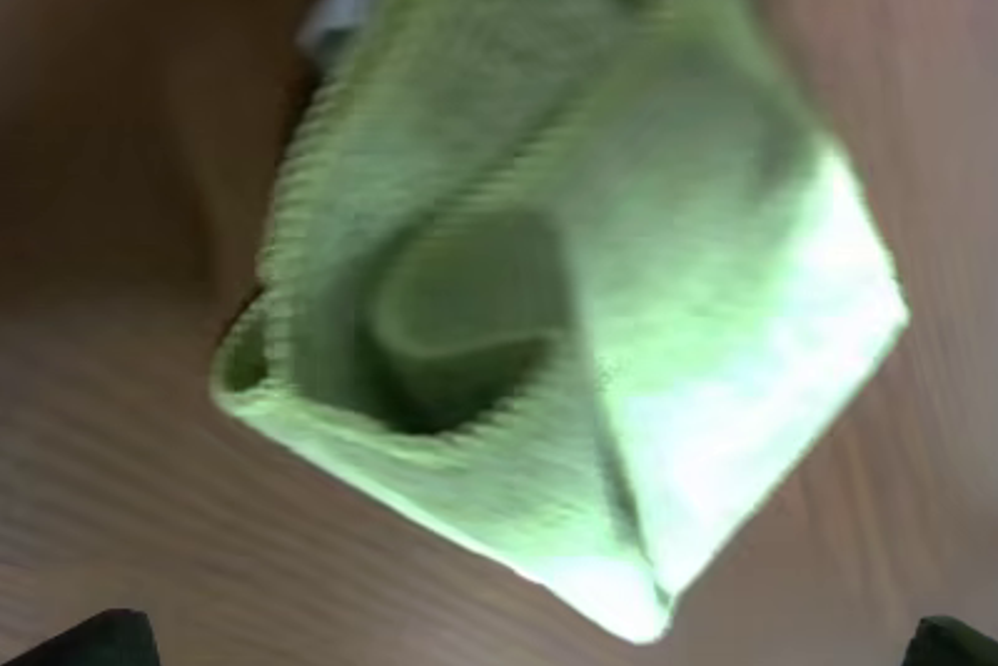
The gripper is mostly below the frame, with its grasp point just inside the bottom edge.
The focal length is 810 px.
Q: Robot, how far are your fingertips from the cloth seen at (572, 320)?
A: about 57mm
